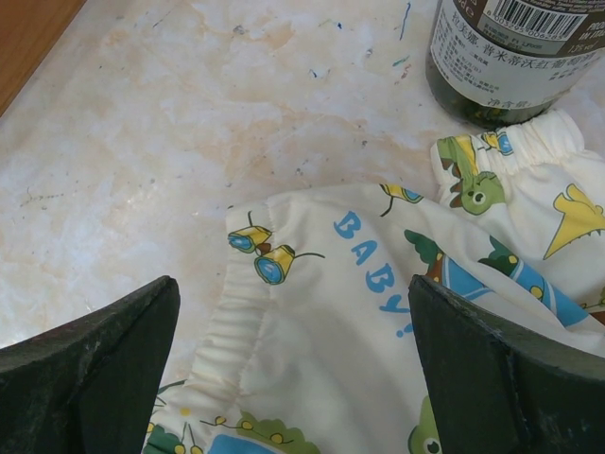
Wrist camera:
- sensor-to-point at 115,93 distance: 270 millimeters
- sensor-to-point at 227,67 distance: 260 millimeters
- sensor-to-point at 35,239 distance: 266 millimeters
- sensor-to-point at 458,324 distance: 103 millimeters
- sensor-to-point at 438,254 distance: 199 millimeters
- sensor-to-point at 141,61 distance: 270 millimeters
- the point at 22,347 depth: 84 millimeters
